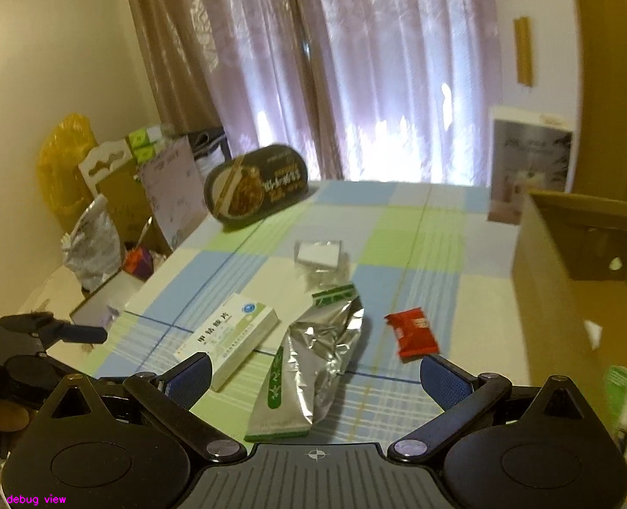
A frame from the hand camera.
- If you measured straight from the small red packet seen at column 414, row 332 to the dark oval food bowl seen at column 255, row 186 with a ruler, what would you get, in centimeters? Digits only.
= 40.5
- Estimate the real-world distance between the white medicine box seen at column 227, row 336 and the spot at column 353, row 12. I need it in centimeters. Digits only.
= 139.9
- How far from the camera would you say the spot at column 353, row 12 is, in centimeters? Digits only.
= 109.7
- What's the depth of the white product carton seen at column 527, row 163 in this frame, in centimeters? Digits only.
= 39.6
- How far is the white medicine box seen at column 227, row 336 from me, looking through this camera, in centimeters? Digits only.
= 35.4
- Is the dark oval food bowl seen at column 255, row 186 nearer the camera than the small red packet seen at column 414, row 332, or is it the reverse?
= small red packet
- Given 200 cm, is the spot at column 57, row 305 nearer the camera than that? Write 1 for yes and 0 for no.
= 1
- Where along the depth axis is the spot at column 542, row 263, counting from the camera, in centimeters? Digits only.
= 24.8
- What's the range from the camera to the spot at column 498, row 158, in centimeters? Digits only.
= 41.8
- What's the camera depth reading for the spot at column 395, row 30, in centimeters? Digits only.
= 108.7
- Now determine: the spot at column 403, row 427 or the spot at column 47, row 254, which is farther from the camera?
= spot at column 47, row 254
